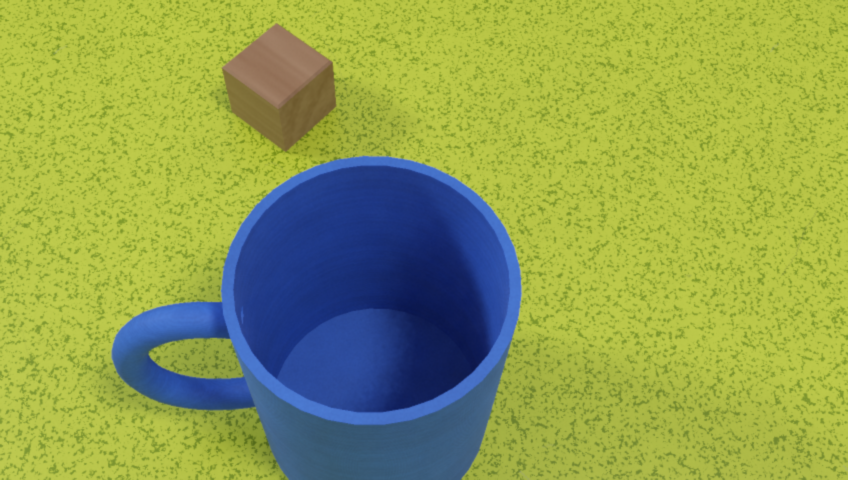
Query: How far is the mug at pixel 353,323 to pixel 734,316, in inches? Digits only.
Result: 5.5
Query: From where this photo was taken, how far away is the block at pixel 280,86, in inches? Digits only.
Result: 13.9
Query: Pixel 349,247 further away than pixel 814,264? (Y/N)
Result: N.
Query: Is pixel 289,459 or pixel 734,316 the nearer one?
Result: pixel 289,459
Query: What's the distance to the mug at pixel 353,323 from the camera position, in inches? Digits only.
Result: 13.2
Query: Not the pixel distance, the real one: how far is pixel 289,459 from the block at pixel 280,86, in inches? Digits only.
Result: 5.7
